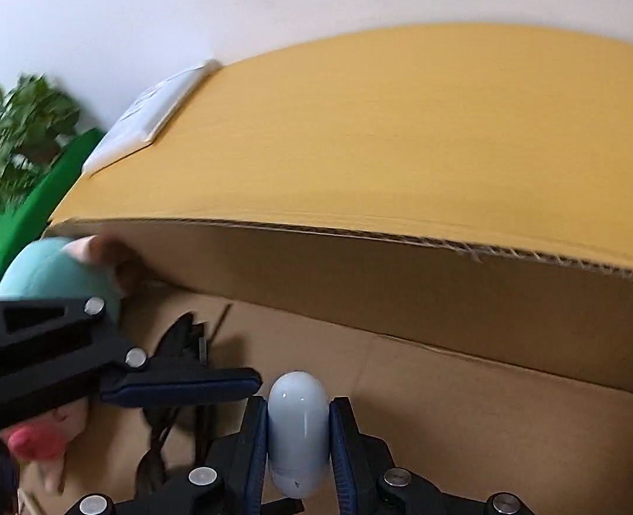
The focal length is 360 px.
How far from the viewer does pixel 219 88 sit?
0.55m

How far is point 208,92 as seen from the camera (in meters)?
0.56

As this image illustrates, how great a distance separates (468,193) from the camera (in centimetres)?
22.4

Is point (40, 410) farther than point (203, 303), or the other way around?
point (203, 303)

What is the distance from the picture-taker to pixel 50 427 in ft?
0.54

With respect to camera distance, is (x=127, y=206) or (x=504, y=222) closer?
(x=504, y=222)

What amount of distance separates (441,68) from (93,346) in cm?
39.5

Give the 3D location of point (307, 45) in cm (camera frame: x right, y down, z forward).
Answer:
(-0.9, -35.0, 52.3)

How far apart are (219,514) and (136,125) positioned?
604 mm

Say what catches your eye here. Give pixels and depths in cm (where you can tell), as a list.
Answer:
- open cardboard box (475, 307)
- yellow wooden table (416, 113): 30.0 cm
- white booklet (152, 107): 54.7 cm
- small white oval case (299, 436): 9.7 cm

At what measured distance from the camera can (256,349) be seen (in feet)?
0.65

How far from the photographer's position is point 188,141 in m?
0.45

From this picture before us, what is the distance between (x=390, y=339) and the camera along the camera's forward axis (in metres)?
0.17

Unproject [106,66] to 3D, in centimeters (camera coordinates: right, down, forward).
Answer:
(-49.2, -49.1, 68.7)

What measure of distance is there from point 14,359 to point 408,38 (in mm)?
522

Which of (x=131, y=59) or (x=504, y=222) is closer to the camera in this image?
(x=504, y=222)

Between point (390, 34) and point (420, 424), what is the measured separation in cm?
50.3

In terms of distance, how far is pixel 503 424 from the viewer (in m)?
0.13
